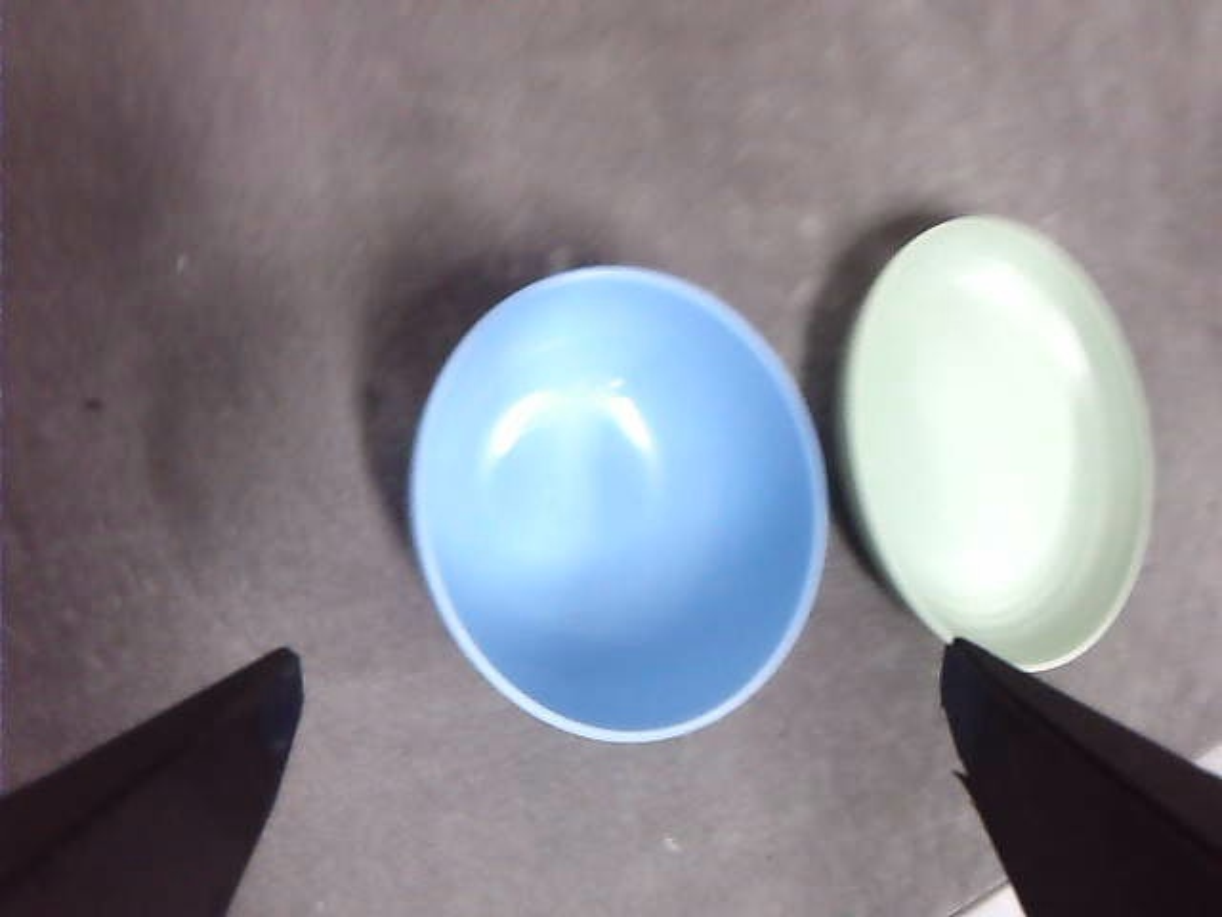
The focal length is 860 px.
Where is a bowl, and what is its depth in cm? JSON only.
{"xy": [617, 495], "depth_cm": 30.2}
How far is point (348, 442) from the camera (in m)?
0.266
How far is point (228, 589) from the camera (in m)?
0.244
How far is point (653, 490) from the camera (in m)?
0.305
